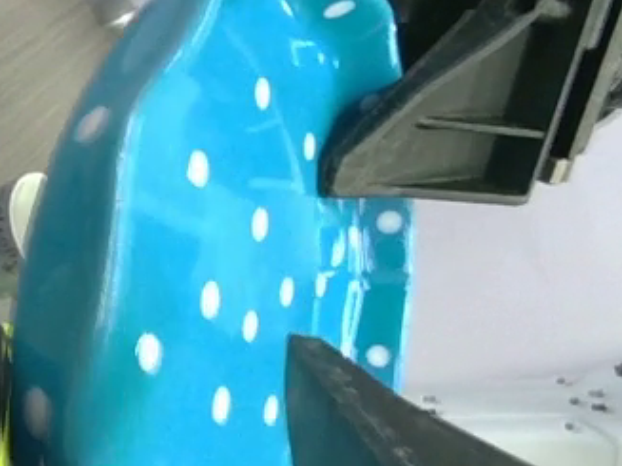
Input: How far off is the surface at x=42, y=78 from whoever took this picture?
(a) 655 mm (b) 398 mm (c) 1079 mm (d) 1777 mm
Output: (a)
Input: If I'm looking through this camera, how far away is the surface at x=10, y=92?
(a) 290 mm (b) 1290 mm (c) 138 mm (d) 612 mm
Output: (d)
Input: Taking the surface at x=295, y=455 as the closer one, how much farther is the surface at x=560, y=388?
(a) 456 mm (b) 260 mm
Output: (a)
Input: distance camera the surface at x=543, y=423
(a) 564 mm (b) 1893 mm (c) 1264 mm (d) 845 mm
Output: (a)
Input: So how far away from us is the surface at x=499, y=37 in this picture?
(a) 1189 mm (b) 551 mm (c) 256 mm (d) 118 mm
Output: (c)
